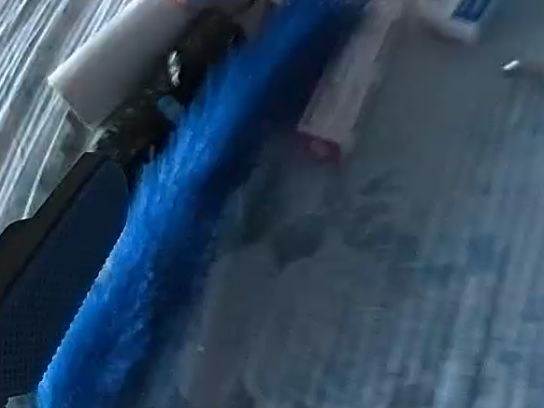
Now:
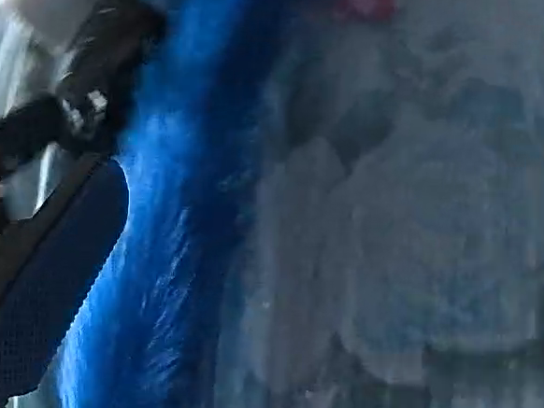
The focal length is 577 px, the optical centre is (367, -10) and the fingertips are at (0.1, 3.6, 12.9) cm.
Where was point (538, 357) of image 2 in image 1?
out of view
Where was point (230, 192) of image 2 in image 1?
[191, 264]
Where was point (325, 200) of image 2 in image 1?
[257, 286]
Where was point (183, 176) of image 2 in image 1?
[157, 249]
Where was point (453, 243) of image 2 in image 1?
[339, 338]
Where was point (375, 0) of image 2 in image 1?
[327, 150]
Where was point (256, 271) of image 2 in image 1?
[198, 325]
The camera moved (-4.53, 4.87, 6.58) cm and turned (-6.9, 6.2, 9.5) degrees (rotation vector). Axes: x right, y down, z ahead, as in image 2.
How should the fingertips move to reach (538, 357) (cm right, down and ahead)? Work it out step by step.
Match in image 1: out of view, so can't triangulate
Depth ≈ 16.2 cm
Right of the camera ≈ 5.9 cm
Down from the camera ≈ 12.6 cm
Offset = (right, down, depth) - fingertips = (5.9, 12.6, 16.2) - (0.1, 3.6, 12.9) = (5.8, 9.0, 3.3) cm
Would closing now pinch that exact spot? no
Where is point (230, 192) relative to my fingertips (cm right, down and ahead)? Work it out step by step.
Match in image 1: (191, 264)
Lens distortion: too large to triangulate
Depth ≈ 20.3 cm
Right of the camera ≈ -5.1 cm
Down from the camera ≈ 7.6 cm
Offset = (right, down, depth) - fingertips = (-5.1, 7.6, 20.3) - (0.1, 3.6, 12.9) = (-5.2, 4.0, 7.4) cm
Would closing now pinch that exact spot? no
